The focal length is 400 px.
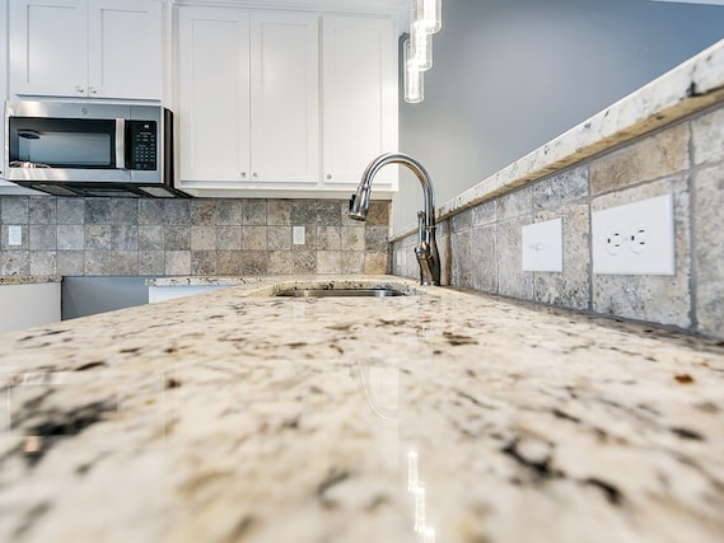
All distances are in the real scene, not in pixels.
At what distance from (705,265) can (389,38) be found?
2.09m

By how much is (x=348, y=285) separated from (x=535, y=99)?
1.23 metres

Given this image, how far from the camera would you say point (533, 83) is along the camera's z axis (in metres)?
1.80

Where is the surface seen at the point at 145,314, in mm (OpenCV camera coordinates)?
(-265, 53, 504)

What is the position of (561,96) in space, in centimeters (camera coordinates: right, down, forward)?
(90, -79, 178)

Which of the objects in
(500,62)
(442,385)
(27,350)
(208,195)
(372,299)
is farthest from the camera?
(208,195)

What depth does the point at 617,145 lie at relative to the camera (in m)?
0.46

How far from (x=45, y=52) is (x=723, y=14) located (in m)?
3.51

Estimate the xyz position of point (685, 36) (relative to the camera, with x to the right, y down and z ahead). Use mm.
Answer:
(1715, -1247, 2068)

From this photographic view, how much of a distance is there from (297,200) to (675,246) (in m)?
2.10

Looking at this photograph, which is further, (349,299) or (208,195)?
(208,195)

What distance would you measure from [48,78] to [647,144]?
247cm

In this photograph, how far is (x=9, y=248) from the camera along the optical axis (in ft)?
7.42

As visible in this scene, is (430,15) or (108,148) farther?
(108,148)

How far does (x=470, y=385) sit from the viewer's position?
219mm

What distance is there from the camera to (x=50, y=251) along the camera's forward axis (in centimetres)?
227

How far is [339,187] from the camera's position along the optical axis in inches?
81.7

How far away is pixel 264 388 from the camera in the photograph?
0.22 meters

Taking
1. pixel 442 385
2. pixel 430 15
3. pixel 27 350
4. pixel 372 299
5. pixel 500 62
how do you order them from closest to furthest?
pixel 442 385 → pixel 27 350 → pixel 372 299 → pixel 430 15 → pixel 500 62

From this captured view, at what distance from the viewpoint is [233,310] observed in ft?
1.79

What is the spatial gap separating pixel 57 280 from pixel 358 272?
63.4 inches

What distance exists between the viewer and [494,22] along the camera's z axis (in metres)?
1.88

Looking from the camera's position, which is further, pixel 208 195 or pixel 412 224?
pixel 208 195
